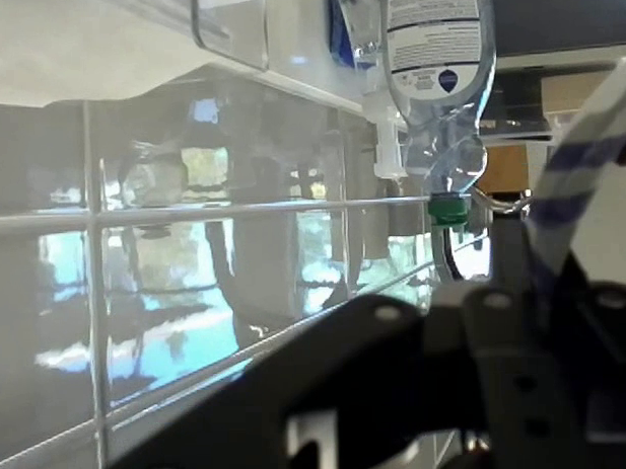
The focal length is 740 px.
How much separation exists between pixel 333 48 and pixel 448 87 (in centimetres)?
18.4

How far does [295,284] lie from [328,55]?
0.224 metres

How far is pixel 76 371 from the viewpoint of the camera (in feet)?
1.251

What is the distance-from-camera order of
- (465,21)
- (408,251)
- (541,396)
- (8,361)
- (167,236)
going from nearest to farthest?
(541,396) → (8,361) → (167,236) → (465,21) → (408,251)

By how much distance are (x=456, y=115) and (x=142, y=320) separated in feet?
0.982

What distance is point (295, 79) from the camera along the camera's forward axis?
641 millimetres

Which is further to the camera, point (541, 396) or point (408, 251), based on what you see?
point (408, 251)

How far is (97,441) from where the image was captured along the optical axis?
398 millimetres

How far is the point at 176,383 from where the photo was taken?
0.470m

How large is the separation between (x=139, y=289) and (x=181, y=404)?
0.087 meters

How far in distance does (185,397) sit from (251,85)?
231mm

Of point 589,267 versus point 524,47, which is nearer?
point 589,267

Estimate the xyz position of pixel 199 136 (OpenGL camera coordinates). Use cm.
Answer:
(-7.3, 6.5, -49.2)

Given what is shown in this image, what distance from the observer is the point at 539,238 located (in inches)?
5.26

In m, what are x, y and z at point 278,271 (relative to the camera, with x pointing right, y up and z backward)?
(-0.027, -0.030, -0.618)

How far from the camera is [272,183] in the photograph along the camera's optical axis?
0.606m

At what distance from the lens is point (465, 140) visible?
609mm

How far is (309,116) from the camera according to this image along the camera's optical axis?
682mm

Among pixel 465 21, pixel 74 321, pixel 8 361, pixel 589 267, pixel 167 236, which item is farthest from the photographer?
pixel 465 21

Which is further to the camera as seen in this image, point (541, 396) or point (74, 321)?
point (74, 321)

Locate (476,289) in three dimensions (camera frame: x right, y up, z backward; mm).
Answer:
(29, -10, -129)

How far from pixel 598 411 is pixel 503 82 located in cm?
125.0

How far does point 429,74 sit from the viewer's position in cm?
56.9
